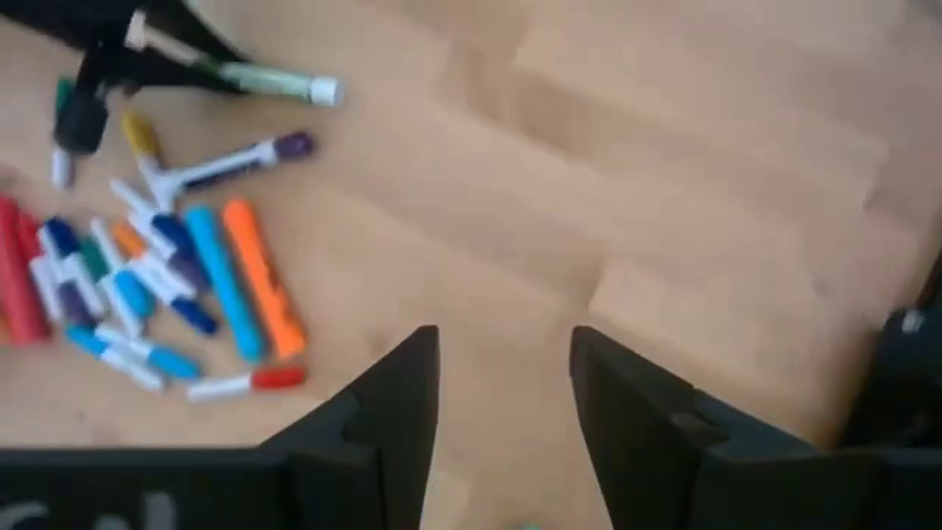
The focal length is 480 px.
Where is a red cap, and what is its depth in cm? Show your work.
Position in the image: (270, 377)
Edges: (251, 380), (304, 375)
Size in the image = √((304 − 251)² + (380 − 375)²) = 53 px
Real size ≈ 3.7 cm
Distance from the camera = focal length × real size ÷ size in the image = 480 × 3.7 ÷ 53 = 33.5 cm
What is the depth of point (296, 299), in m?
0.348
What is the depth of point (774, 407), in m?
0.306
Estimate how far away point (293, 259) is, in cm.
35.1
